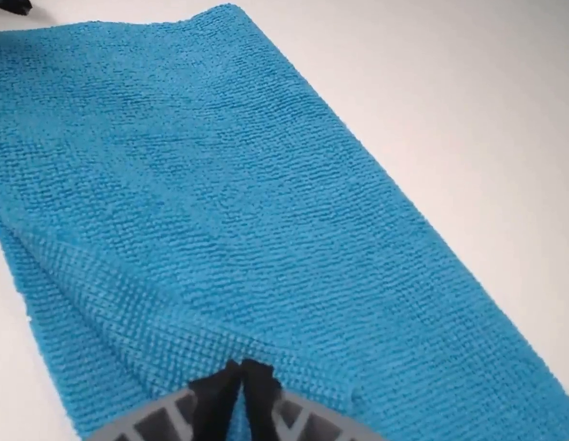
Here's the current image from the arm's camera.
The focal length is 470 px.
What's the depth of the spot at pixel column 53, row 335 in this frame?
4.4 in.
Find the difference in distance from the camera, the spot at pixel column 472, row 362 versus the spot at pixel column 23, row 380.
1.4 in.
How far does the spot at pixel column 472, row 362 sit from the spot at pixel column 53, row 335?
4.7 in.
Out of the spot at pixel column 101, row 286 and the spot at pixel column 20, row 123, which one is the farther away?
The spot at pixel column 20, row 123.
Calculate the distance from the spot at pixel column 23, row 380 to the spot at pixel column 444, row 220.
6.4 in.
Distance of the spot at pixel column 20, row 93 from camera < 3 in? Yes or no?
No.
